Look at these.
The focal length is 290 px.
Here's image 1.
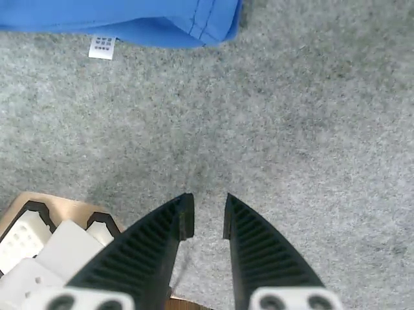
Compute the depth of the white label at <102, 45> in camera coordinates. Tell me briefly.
The white label at <102, 45> sits about 0.196 meters away.
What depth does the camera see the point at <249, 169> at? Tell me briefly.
The point at <249, 169> sits about 0.228 meters away.
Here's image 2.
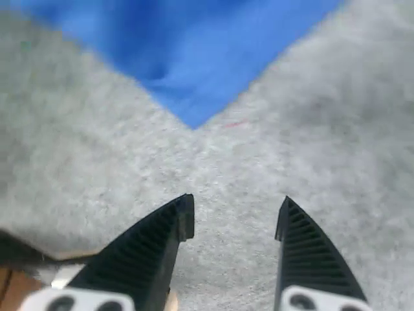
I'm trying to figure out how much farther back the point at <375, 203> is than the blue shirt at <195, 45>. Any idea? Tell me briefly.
0.045 meters farther.
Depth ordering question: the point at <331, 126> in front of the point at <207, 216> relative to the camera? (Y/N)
Y.
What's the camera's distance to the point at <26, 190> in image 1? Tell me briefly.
The depth is 0.242 meters.
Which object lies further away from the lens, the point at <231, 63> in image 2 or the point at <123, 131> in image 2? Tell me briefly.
Farther: the point at <123, 131> in image 2
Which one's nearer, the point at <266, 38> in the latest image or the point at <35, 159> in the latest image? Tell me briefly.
The point at <266, 38> in the latest image, it seems.
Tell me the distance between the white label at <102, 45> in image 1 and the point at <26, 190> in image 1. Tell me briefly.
Just about 0.139 meters.
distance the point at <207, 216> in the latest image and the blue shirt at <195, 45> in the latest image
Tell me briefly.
About 0.125 meters apart.
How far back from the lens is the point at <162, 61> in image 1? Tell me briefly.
That's 0.199 meters.
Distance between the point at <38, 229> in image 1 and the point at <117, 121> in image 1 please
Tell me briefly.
Looks like 0.119 meters.
